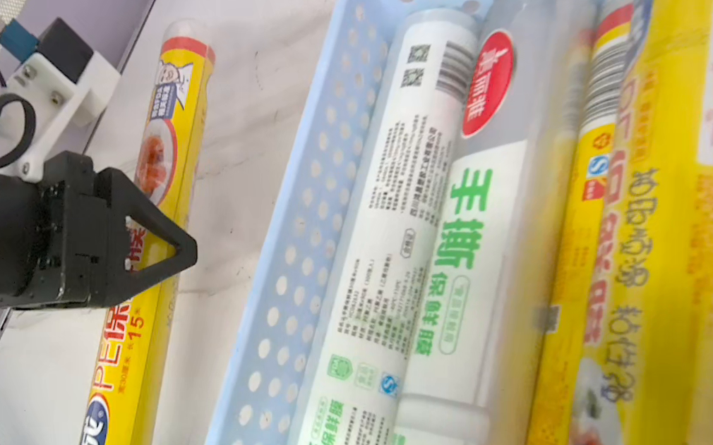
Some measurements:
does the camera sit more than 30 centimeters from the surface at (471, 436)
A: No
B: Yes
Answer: A
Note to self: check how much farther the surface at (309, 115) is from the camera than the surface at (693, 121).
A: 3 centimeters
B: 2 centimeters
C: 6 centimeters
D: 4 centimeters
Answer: C
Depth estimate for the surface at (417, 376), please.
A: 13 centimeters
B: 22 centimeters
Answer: B
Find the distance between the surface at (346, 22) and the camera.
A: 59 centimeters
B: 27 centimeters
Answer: B
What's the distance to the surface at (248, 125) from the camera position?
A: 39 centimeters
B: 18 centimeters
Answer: A
